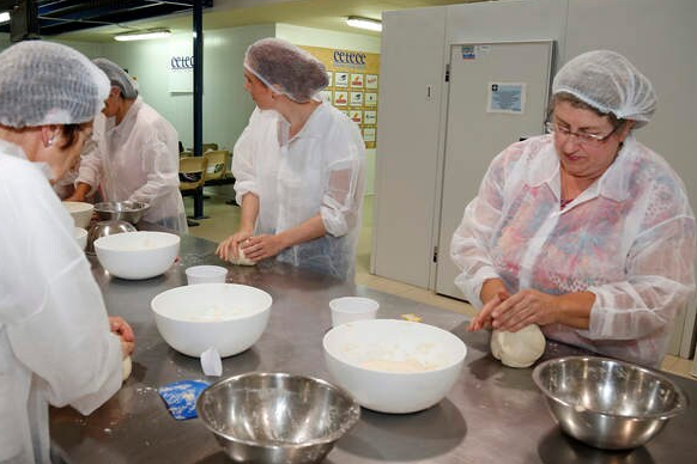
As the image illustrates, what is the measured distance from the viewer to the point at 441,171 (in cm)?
464

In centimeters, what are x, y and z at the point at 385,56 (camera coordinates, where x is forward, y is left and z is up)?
(486, -29, 141)

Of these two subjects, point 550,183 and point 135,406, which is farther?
point 550,183

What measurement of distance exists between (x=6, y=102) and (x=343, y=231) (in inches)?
58.4

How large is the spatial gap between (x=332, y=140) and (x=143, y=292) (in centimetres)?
96

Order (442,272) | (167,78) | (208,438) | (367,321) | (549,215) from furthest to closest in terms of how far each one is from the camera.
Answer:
(167,78) → (442,272) → (549,215) → (367,321) → (208,438)

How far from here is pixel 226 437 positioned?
0.96 metres

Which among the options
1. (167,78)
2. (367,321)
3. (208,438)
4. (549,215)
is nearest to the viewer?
(208,438)

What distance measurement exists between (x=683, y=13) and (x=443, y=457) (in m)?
3.42

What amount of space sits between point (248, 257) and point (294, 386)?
1100 millimetres

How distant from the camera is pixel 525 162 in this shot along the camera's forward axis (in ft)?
5.90

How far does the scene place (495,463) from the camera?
3.57 feet

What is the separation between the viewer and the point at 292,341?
5.16 ft

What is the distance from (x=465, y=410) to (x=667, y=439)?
378 mm

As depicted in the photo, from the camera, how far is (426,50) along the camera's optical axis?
4.62 m

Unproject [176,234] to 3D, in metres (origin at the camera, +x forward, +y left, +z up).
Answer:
(2.53, 0.74, -0.01)

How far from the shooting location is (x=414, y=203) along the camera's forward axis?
15.8 feet

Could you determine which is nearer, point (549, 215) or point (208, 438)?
point (208, 438)

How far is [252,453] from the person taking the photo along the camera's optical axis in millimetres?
961

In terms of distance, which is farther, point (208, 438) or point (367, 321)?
point (367, 321)

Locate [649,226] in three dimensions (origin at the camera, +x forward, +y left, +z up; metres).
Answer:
(1.60, -0.77, 0.01)

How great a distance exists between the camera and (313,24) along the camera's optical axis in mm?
7432

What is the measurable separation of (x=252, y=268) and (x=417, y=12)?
3.13 m
